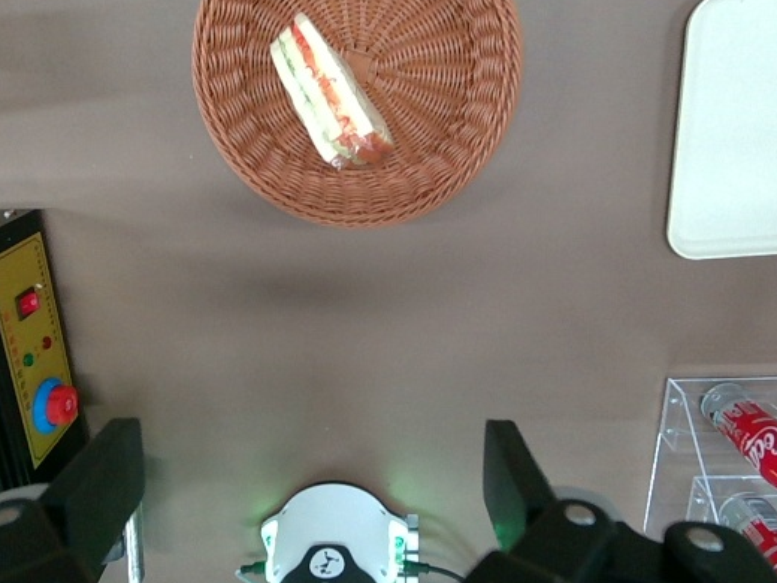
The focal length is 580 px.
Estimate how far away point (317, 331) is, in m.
0.661
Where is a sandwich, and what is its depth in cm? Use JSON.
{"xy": [327, 93], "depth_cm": 48.3}
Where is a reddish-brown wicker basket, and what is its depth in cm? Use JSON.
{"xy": [447, 11], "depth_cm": 53.6}
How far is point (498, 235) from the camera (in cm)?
61.8
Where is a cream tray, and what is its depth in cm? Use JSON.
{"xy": [761, 115], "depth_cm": 56.9}
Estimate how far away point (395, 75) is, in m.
0.554
